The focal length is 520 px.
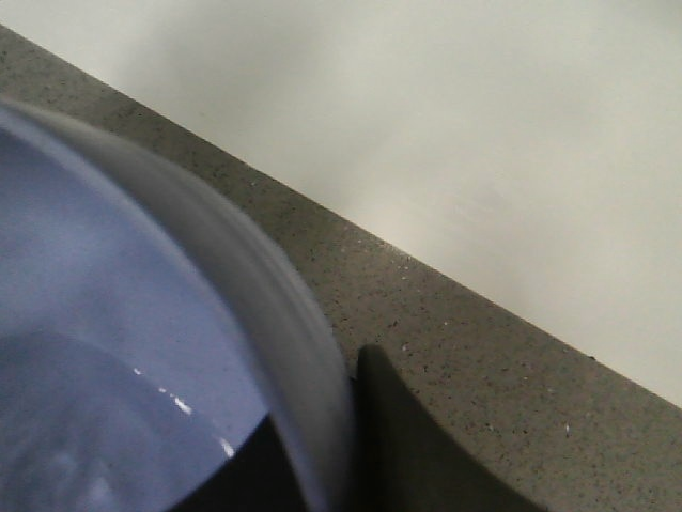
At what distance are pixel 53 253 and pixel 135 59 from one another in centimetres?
27.0

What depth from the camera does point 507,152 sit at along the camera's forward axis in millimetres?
285

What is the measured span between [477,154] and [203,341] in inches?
8.07

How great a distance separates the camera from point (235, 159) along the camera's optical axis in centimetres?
40.5

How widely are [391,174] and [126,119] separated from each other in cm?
21.0

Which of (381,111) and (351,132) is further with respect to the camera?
(351,132)

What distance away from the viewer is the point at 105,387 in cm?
15.5

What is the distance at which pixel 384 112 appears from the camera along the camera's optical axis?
0.990 ft

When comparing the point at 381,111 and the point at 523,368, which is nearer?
the point at 381,111

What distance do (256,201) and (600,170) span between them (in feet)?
0.762

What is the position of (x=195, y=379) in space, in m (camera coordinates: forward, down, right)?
(0.150, 0.035, -0.041)

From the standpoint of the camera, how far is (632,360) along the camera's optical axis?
0.379 m

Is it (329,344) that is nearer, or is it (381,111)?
(329,344)

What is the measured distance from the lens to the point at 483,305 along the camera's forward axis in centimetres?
39.6

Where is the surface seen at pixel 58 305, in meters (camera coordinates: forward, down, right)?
(0.151, 0.014, -0.080)

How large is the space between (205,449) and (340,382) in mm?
77

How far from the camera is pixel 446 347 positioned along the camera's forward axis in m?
0.373

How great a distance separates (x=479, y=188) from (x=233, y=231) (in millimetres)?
250

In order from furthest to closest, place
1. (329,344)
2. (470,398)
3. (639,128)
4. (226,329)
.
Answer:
(470,398) > (639,128) > (329,344) > (226,329)

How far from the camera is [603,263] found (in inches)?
12.47

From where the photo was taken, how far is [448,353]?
1.219 feet

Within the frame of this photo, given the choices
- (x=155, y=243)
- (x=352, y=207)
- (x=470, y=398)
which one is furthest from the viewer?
(x=352, y=207)

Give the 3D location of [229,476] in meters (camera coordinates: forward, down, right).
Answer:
(0.070, 0.029, -0.015)
